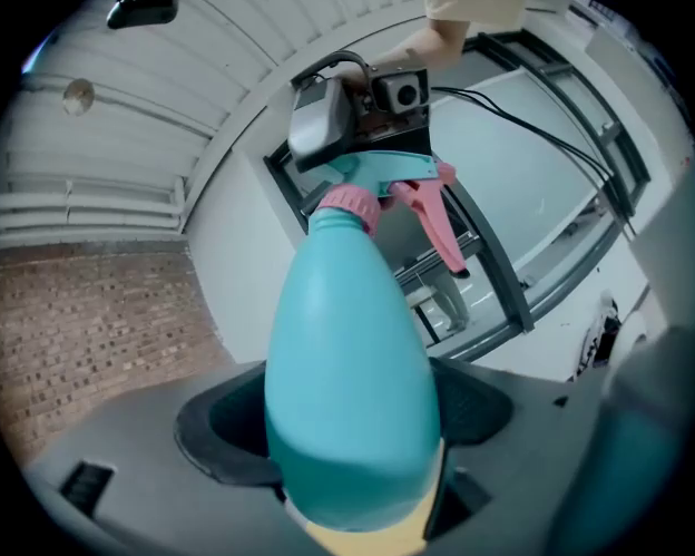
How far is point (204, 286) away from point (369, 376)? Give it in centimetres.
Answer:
About 185 cm.
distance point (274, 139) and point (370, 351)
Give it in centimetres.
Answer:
Estimated: 177 cm.
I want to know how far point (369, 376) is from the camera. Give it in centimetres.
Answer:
Maybe 6 cm.
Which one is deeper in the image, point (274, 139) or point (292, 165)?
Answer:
Point (292, 165) is farther.
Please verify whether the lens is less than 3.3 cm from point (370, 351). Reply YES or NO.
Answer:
NO
